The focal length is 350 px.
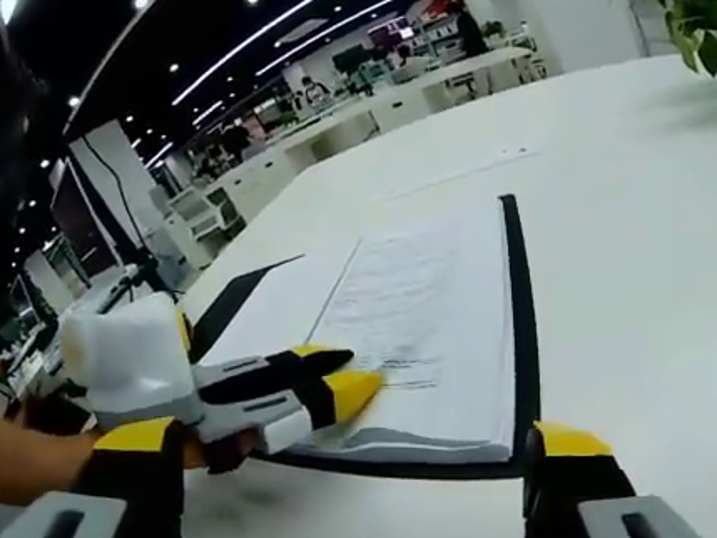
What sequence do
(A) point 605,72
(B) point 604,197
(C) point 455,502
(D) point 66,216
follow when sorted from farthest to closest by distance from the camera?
(A) point 605,72
(D) point 66,216
(B) point 604,197
(C) point 455,502

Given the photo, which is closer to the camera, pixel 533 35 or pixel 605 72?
pixel 605 72

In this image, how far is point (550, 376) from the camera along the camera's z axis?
0.185m

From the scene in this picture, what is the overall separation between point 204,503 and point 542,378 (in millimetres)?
264

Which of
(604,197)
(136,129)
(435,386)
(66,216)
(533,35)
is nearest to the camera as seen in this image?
(435,386)

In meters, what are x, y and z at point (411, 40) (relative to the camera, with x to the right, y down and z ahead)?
(0.789, -3.272, 4.266)

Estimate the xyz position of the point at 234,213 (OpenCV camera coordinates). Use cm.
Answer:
(-122.0, -56.0, 332.1)

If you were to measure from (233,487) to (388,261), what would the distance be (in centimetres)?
26.5

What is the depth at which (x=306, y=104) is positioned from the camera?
559.4 cm

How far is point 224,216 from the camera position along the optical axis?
10.586ft

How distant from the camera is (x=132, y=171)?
4139mm

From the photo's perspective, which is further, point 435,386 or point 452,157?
point 452,157

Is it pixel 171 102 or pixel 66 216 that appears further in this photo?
pixel 171 102

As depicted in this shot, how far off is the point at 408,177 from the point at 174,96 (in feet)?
19.856

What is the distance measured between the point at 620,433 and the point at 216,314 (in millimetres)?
529

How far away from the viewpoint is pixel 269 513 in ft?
0.625

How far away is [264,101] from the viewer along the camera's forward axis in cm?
547.8

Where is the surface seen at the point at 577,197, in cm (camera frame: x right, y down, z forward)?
(23.0, -7.5, 31.5)

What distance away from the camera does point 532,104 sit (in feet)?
2.193

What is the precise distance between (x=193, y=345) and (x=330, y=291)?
246 millimetres

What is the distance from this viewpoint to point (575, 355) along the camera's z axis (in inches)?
7.33

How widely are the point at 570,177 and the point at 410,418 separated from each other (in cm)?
33.0

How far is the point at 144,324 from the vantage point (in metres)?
0.154
